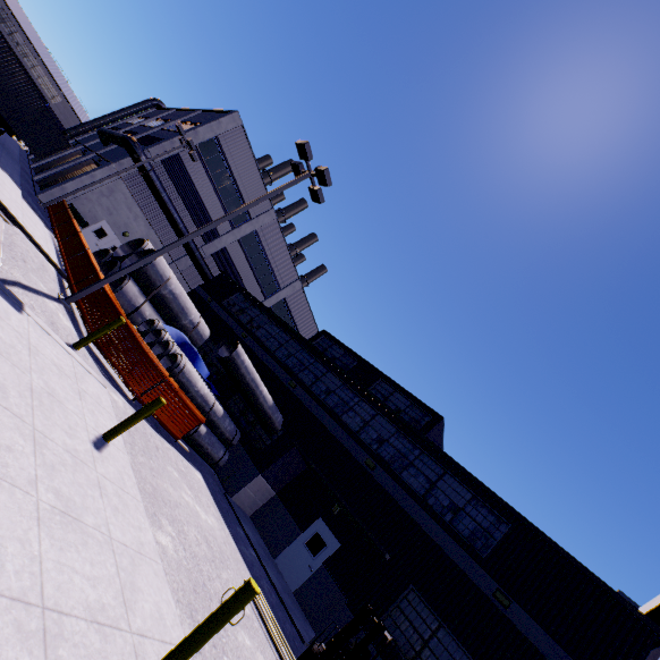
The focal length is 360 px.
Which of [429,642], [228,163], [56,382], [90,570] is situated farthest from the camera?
[228,163]

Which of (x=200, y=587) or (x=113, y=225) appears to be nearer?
(x=200, y=587)

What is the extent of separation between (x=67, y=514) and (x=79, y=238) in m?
16.5

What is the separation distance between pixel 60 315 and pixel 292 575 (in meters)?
12.7

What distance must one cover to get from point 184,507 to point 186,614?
12.1ft

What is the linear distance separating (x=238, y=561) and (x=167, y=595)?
5.96m

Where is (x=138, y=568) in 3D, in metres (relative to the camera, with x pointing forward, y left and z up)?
(4.92, 2.58, -3.22)

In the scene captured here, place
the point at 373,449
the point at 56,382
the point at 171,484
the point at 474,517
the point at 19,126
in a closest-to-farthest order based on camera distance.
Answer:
the point at 56,382 < the point at 171,484 < the point at 474,517 < the point at 373,449 < the point at 19,126

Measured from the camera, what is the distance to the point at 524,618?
34.4 feet

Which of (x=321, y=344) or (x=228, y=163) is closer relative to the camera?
(x=321, y=344)

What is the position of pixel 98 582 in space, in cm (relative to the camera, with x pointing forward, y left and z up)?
(398, 253, -275)

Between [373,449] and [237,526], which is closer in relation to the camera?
[237,526]

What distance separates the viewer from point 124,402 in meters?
10.4

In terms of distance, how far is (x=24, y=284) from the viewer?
358 inches

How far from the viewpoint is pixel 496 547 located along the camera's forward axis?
39.0 ft

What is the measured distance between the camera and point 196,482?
1204 centimetres

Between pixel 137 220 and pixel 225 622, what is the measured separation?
2905 centimetres

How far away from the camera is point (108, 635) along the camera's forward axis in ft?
11.8

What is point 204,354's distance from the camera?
75.8 feet

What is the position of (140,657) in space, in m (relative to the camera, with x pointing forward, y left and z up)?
(3.81, 1.98, -3.41)

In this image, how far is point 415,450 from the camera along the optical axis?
15.1 m

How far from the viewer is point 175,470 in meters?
10.6

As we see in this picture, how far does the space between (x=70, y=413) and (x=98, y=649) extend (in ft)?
12.9
